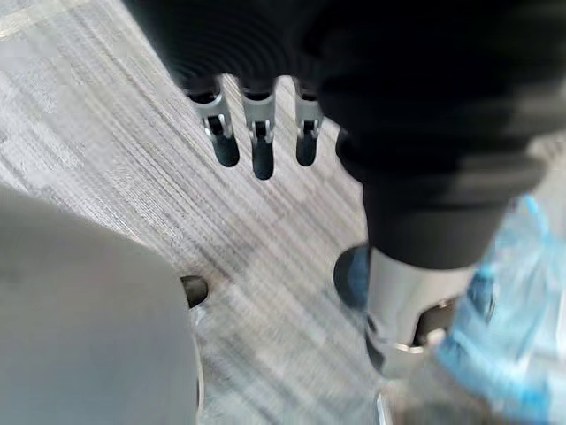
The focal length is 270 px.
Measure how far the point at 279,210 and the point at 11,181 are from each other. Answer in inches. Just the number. 19.6
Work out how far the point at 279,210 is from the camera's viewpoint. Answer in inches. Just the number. 24.6
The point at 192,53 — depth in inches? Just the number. 2.8
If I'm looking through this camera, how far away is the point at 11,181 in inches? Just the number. 18.5
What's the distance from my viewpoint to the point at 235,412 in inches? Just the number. 20.7
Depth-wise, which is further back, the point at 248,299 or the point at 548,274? point at 248,299
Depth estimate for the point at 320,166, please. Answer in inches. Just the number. 27.0
